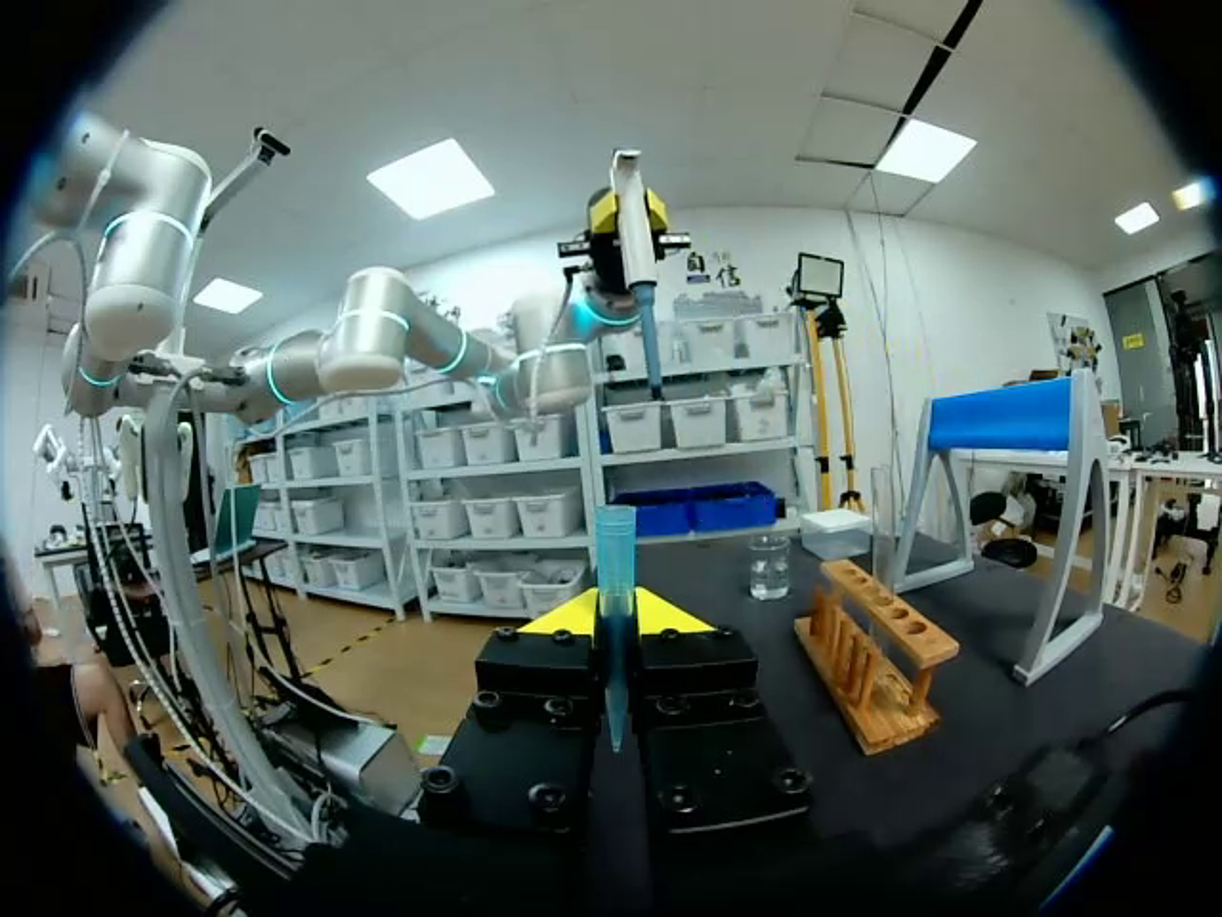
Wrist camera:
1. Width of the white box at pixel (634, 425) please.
0.244 meters
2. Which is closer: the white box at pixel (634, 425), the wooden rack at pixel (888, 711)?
The wooden rack
